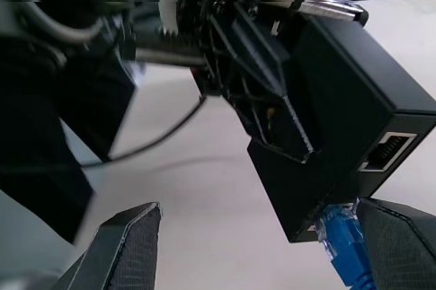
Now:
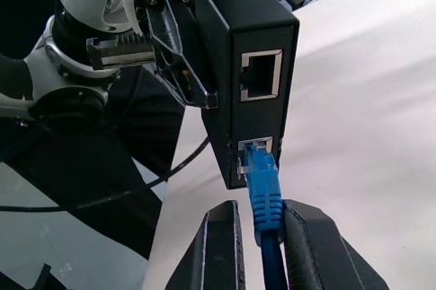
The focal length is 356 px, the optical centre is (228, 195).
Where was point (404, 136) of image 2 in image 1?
hidden
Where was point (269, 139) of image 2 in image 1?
moved
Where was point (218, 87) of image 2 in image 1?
moved
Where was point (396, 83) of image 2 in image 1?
hidden
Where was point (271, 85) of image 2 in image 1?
moved
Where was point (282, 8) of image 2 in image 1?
moved
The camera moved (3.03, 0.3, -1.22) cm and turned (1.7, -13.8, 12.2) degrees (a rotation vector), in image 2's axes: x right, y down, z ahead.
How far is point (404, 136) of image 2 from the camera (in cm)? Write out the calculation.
Same point in image 1: hidden, so can't triangulate
Depth ≈ 24.1 cm
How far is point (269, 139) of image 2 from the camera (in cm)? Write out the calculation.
Same point in image 1: it moved, so can't triangulate
Depth ≈ 11.5 cm
